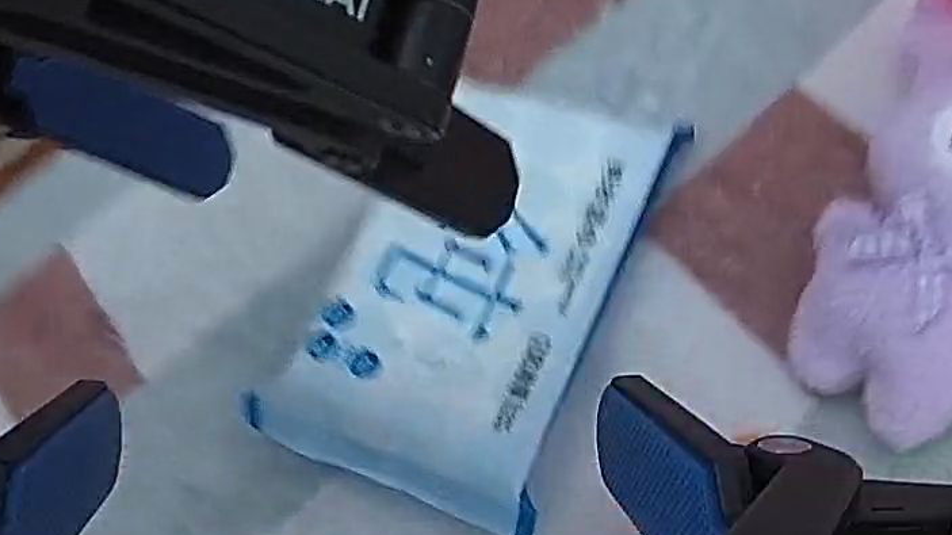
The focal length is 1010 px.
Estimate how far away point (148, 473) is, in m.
0.28
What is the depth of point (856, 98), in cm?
27.1
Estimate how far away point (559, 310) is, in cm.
24.8
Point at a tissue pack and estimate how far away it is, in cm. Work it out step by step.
Position in the image: (439, 352)
Endpoints: (354, 237), (591, 331)
Size in the image = √((591 - 354)² + (331 - 237)²) = 255 px
Physical size ≈ 6.8 cm
Depth = focal length · physical size / size in the image = 1010 · 6.8 / 255 = 26.9 cm
